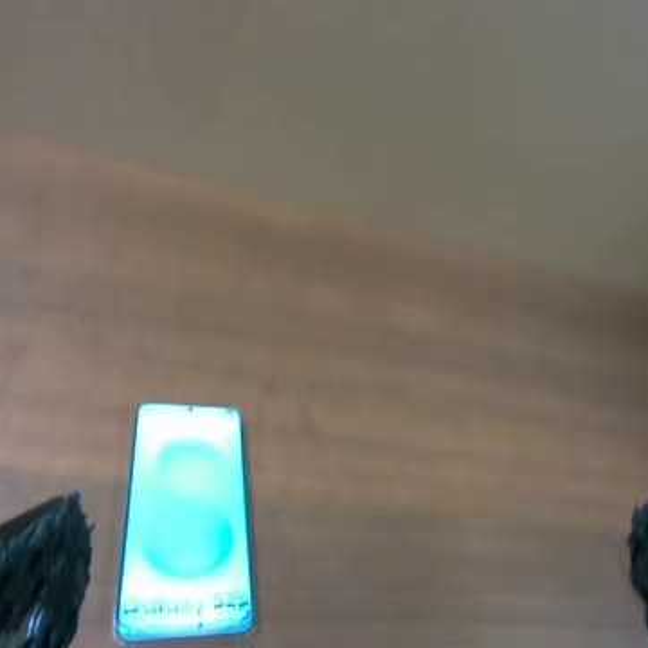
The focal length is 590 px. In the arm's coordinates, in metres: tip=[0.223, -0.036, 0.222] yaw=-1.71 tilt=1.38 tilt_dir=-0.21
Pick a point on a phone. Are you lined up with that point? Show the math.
Phone: at (186, 555)
Spot straight below the gripper: below the image
Gap right in the image ~ -0.026 m
Gap up in the image ~ 0.120 m
Image right, in the arm's axes = (cos(yaw), sin(yaw)) = (cos(-1.71), sin(-1.71)) = (-0.139, -0.990)
Image up, in the arm's axes = (-sin(yaw), cos(yaw)) = (0.990, -0.139)
Move = gap right * image right + gap up * image up = -0.026 * (-0.139, -0.990) + 0.120 * (0.990, -0.139) = (0.122, 0.009) m
Goal = tip + move = (0.223, -0.036) + (0.122, 0.009) = (0.345, -0.027) m
Length of the move = sqrt(0.122**2 + 0.009**2) = 0.122 m
Lined up (within 0.02 m)? 0.122 >= 0.02, so no
